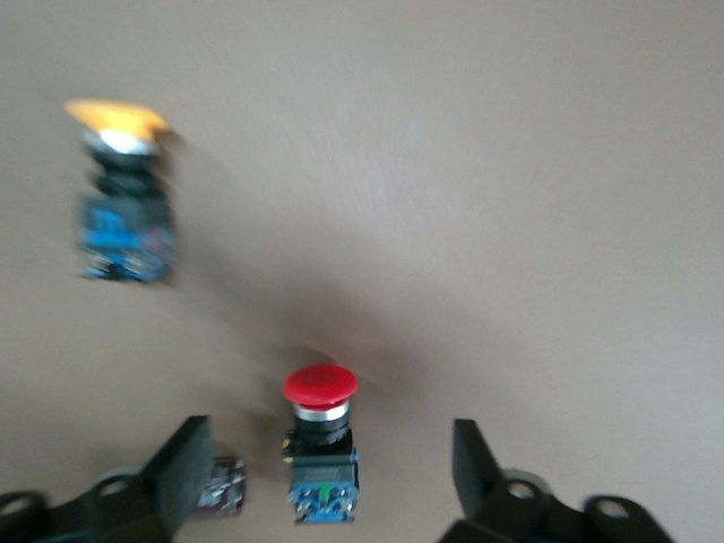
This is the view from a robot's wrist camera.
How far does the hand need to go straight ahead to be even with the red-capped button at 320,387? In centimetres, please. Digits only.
6.0

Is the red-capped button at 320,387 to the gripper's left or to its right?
left

